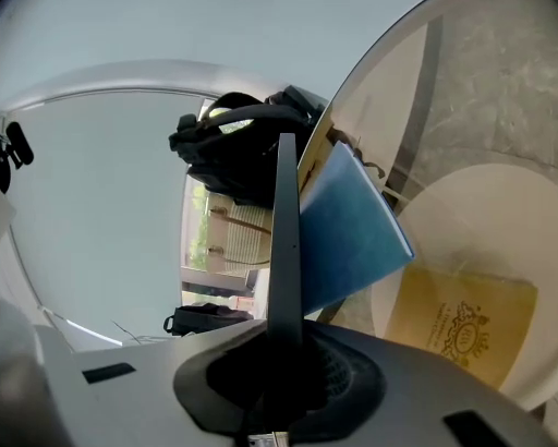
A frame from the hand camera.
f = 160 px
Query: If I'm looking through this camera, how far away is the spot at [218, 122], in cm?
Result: 33
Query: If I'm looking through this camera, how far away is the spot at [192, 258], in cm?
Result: 83
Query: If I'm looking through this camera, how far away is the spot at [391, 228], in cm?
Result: 10
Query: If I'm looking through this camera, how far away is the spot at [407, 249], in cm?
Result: 9
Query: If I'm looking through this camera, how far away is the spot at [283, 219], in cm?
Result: 11
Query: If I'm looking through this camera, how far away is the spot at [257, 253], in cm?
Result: 60
